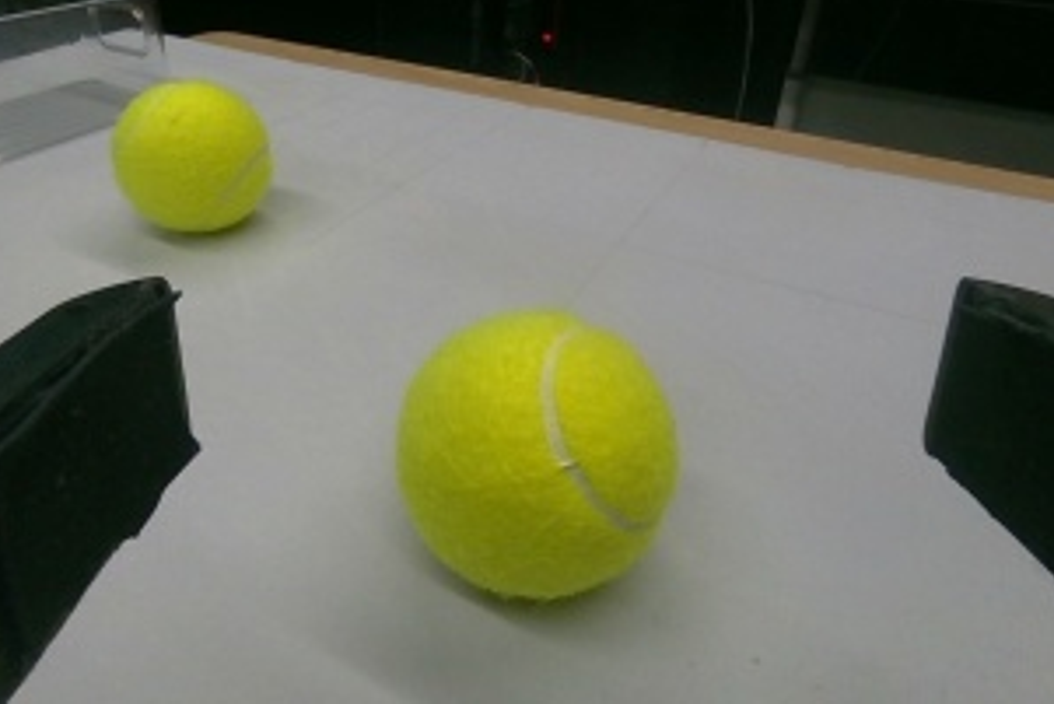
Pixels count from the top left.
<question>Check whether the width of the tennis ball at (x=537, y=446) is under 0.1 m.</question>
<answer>yep</answer>
